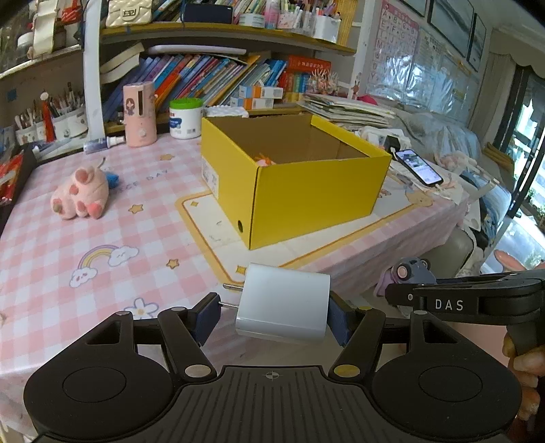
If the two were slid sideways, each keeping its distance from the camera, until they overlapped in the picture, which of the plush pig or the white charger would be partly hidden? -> The plush pig.
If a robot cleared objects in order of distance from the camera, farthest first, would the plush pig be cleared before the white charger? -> Yes.
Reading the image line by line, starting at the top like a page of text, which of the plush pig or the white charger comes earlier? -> The plush pig.
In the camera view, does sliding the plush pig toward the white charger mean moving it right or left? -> Right.
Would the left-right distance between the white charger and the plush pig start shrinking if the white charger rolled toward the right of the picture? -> No.
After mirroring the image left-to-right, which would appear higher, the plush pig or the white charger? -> The plush pig.
